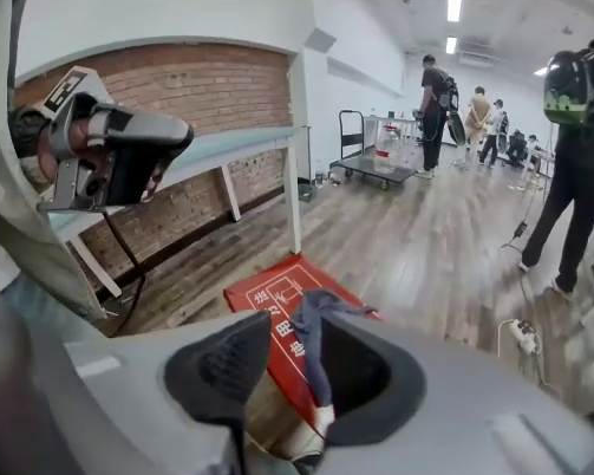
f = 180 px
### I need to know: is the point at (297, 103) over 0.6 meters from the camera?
Yes

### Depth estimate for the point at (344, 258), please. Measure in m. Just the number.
1.14

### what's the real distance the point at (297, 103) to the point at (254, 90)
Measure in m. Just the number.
0.49

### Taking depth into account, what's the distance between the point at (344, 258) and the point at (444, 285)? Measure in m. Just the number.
0.65

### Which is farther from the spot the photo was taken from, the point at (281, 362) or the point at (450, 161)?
point at (450, 161)

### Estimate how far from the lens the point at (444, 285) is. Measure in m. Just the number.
0.87

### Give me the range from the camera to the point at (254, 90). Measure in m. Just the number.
1.25

